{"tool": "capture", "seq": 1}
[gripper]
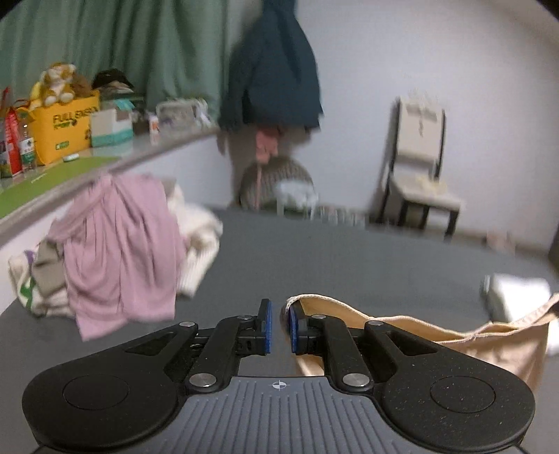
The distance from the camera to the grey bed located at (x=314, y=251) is 56.1cm.
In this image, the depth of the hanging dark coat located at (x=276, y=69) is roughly 106.9cm.
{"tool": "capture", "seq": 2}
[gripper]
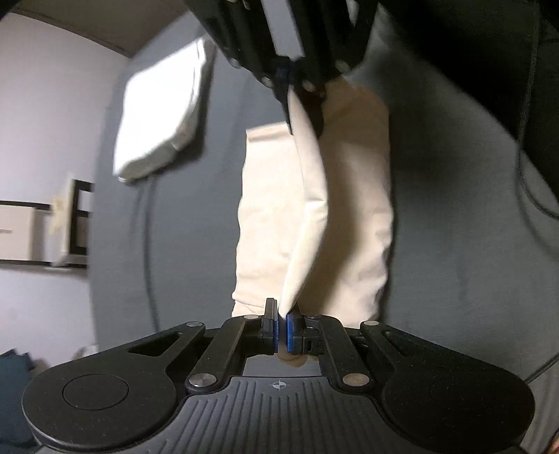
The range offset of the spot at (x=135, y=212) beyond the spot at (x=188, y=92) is 10.4cm.
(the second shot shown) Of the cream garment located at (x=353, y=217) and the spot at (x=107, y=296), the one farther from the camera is the spot at (x=107, y=296).
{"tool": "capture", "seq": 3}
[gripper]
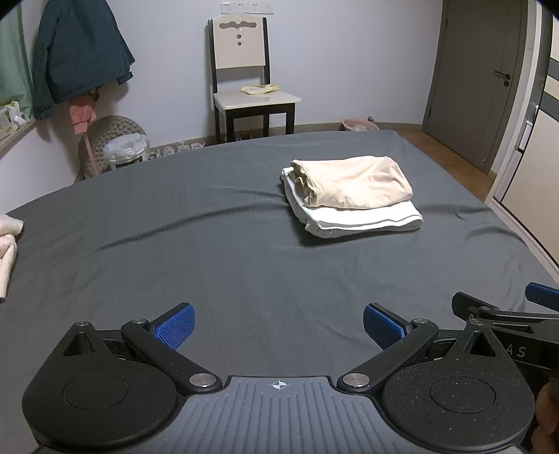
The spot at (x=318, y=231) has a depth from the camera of 33.9cm.
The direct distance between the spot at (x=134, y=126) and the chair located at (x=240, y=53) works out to 81.2cm.
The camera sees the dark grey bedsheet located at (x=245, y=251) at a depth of 34.4cm.
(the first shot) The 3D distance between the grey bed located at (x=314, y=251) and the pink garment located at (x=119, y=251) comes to 38.5cm.
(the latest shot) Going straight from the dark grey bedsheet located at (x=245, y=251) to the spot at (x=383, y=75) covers 235.0cm.
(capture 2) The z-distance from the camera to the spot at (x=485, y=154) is 16.7cm.
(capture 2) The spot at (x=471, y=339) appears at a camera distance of 17.2cm.
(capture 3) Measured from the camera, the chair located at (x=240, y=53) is 128.6cm away.
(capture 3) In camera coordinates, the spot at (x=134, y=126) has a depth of 137.5cm.
